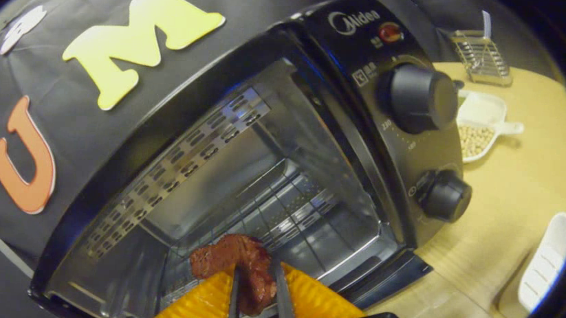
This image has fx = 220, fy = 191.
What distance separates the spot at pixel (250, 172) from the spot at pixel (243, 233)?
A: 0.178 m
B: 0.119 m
B
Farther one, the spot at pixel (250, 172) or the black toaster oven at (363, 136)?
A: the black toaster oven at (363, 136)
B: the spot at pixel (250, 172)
B
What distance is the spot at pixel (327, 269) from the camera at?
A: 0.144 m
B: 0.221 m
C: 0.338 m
A
